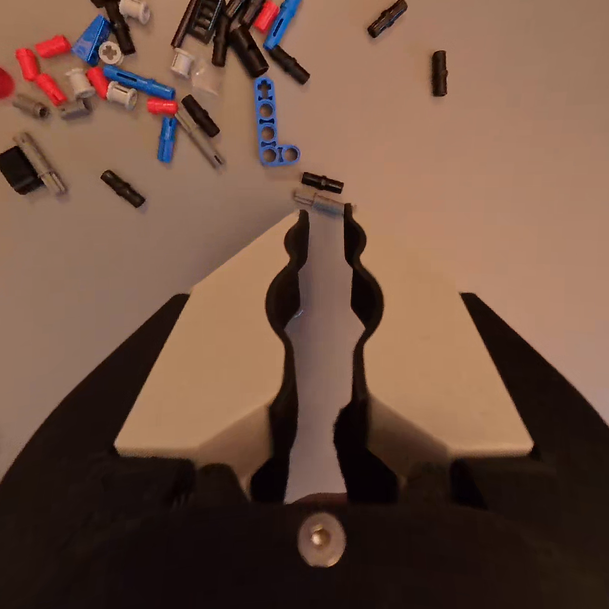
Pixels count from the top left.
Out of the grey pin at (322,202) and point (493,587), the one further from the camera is the grey pin at (322,202).
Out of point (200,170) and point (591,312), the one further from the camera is point (591,312).
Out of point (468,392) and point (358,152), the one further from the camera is point (358,152).
